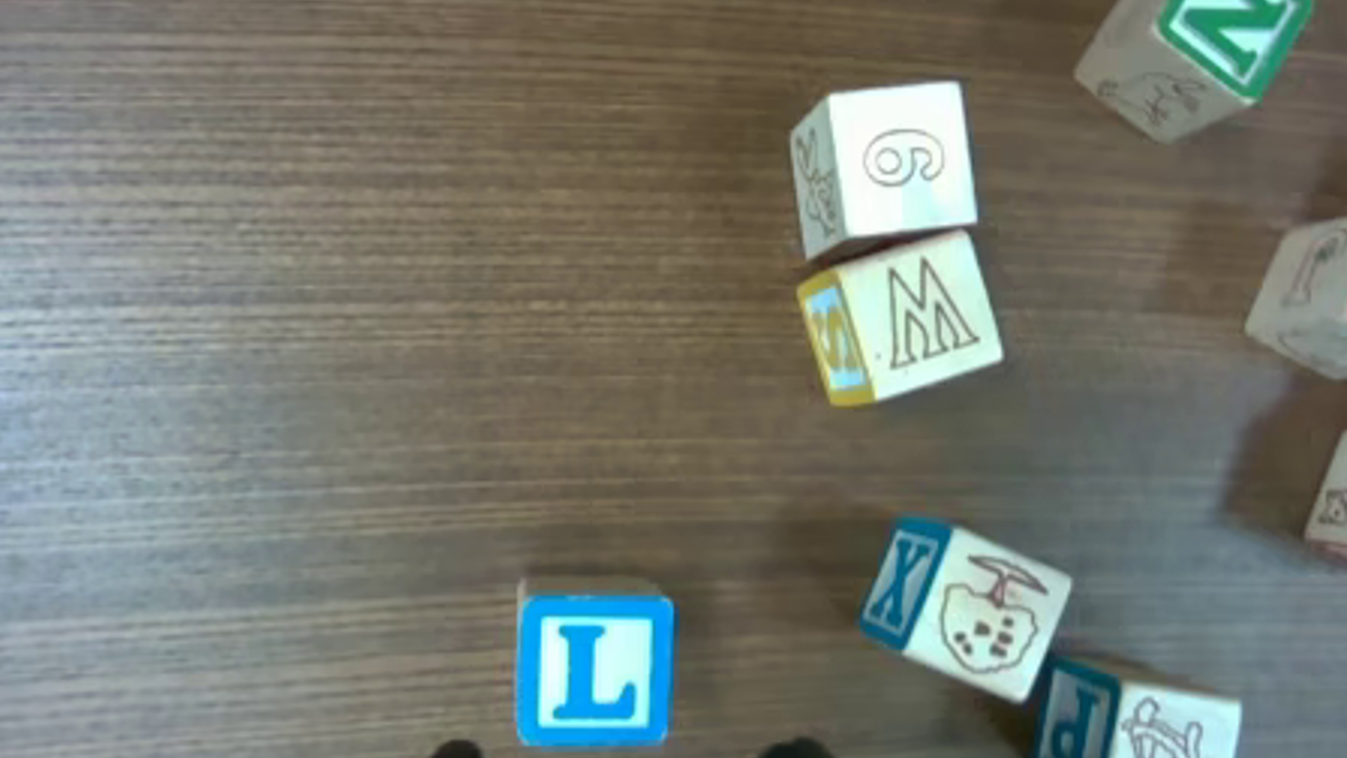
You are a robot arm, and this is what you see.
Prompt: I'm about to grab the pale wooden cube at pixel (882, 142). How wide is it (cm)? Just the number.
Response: 3.9

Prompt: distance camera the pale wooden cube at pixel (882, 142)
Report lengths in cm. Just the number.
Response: 20.5

